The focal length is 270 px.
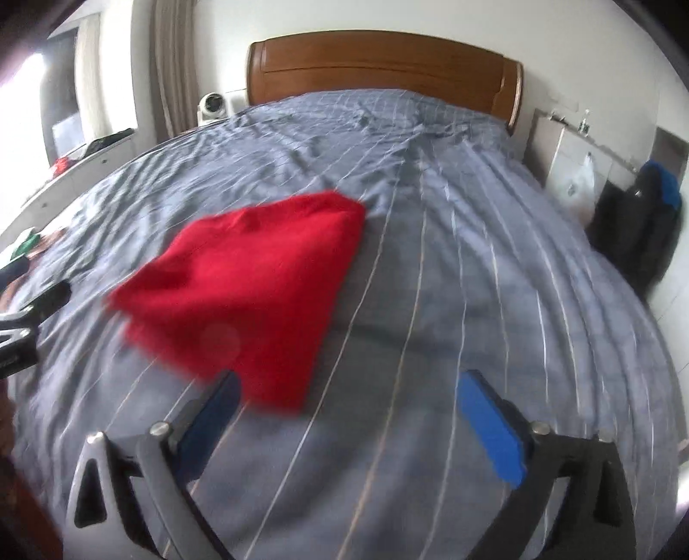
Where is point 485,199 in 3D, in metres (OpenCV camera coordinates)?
(0.245, -0.171, 0.410)

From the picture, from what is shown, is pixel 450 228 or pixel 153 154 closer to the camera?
pixel 450 228

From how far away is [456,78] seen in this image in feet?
3.256

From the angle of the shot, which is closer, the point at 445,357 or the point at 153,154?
the point at 445,357

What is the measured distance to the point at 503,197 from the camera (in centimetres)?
41.9

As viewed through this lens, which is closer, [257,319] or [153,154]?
[257,319]

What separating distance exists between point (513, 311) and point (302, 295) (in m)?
0.198

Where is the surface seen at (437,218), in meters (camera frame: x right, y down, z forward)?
(0.121, -0.104, 0.338)

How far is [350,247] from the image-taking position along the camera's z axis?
0.805ft

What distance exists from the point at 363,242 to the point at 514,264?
0.603 feet

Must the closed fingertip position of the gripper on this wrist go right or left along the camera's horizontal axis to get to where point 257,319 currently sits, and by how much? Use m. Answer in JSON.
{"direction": "left", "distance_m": 0.060}

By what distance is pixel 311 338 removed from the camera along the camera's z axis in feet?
0.578

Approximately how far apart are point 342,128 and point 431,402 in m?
0.888

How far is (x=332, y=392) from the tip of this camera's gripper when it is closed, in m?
0.045

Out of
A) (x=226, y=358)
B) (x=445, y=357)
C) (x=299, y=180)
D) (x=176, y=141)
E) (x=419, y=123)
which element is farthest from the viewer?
(x=419, y=123)

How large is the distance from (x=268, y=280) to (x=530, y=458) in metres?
0.181

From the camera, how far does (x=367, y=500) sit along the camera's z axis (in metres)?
0.115

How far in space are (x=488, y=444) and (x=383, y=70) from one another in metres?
1.609

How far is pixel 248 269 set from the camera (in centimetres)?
19.3

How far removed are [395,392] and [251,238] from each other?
180 mm

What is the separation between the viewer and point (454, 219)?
1.118ft

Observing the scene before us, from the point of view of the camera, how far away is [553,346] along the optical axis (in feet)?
0.638

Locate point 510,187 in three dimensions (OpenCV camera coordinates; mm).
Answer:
(351, -233, 463)

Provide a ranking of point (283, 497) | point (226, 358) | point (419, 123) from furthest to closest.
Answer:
1. point (419, 123)
2. point (226, 358)
3. point (283, 497)

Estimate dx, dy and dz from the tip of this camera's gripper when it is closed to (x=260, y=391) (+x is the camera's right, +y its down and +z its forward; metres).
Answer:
(-0.054, 0.022, 0.017)

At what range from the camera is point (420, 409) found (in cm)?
16.1

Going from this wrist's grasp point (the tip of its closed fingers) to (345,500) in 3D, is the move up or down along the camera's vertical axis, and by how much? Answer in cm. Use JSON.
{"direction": "down", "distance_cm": 7.7}
